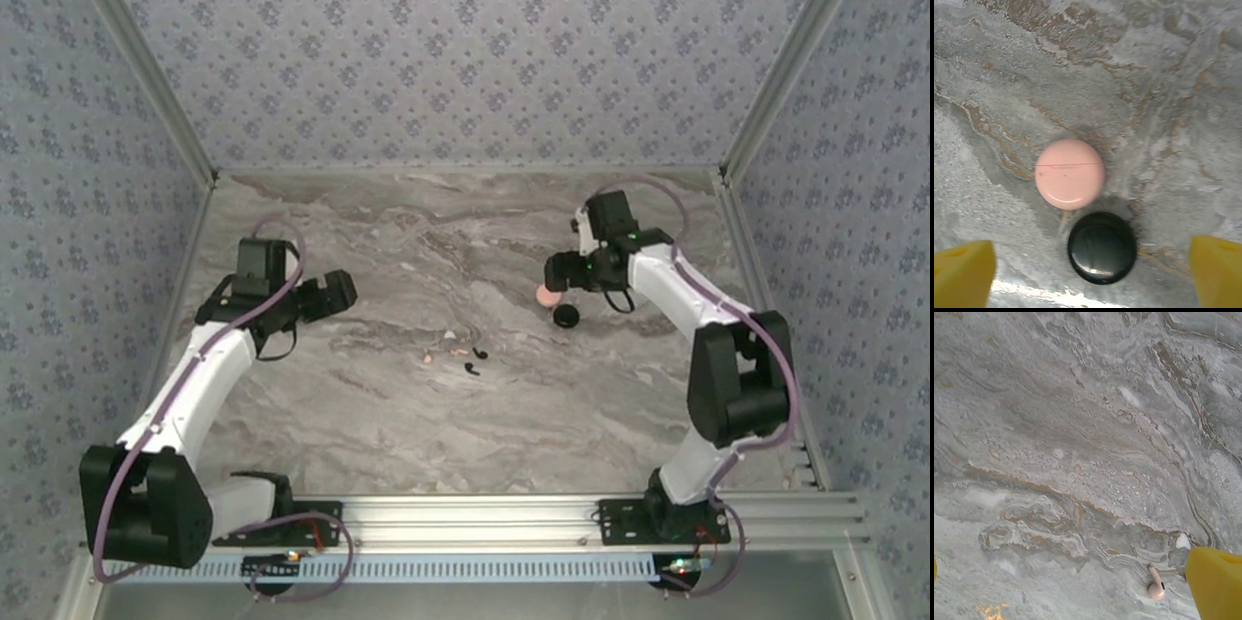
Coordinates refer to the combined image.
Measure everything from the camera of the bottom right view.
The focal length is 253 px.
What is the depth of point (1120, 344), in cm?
30.0
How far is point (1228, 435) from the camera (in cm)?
34.0
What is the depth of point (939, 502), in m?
0.211
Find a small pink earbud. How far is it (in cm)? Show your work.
Position in the image: (1156, 586)
Endpoints: (1156, 569), (1156, 600)
Size in the image = 600 - 569 = 31 px
Physical size ~ 3.2 cm
Distance = focal length * physical size / size in the image = 253 * 3.2 / 31 = 26.1 cm
